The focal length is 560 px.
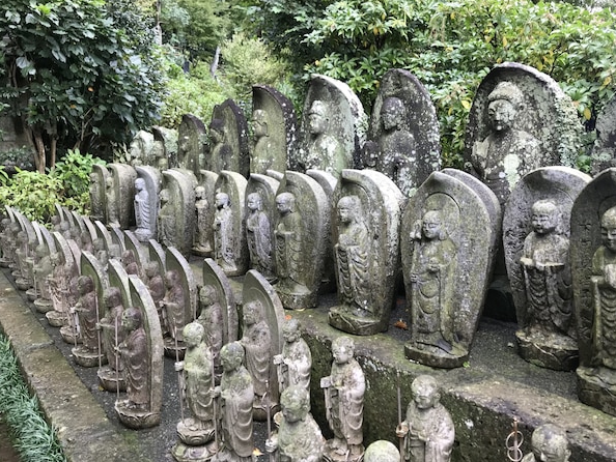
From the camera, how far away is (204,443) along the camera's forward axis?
146 inches

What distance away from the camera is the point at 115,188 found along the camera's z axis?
8929mm

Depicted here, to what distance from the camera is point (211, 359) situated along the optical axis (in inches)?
149

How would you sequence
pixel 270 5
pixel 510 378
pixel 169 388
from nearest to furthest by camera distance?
1. pixel 510 378
2. pixel 169 388
3. pixel 270 5

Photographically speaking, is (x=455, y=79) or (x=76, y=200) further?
(x=76, y=200)

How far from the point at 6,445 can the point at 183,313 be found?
173 cm

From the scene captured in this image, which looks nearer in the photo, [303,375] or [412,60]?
[303,375]

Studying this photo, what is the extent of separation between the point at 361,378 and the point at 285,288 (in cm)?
182

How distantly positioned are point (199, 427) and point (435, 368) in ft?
5.31

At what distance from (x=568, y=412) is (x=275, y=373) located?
1963 mm

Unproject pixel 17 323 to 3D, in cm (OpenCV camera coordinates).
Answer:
(-335, 107, 641)

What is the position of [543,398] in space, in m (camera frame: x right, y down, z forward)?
(1.34, 0.95, 3.16)

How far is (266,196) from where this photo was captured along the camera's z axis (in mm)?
5686

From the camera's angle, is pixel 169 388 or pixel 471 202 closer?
pixel 471 202

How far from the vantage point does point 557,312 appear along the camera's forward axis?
143 inches

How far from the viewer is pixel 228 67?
22513 millimetres

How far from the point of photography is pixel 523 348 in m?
3.73

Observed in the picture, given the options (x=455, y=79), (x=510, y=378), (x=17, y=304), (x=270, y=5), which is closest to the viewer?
(x=510, y=378)

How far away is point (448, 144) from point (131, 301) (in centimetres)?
557

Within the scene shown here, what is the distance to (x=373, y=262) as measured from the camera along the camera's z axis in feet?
13.8

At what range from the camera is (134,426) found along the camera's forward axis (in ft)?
12.9

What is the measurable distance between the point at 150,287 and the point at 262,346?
1.74 metres

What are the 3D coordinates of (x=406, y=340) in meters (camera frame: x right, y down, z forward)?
(0.73, 0.82, 4.16)
